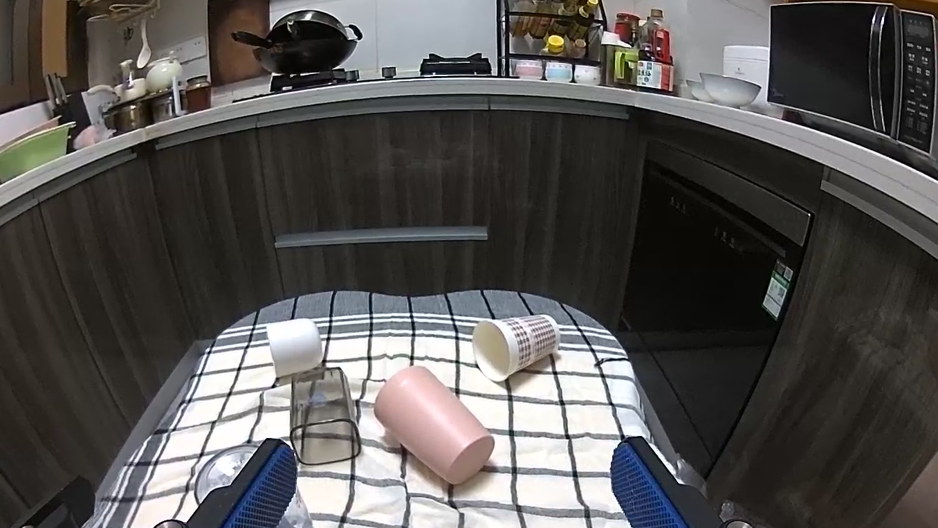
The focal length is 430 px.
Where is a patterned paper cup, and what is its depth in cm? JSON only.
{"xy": [512, 345], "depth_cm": 47.5}
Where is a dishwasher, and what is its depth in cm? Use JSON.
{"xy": [710, 293], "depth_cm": 72.4}
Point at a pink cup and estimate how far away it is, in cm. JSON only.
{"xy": [436, 424], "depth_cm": 37.4}
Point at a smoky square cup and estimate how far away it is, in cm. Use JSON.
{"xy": [322, 414], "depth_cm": 38.8}
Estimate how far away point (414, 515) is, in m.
0.348
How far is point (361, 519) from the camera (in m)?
0.346
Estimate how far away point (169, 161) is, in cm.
96.2
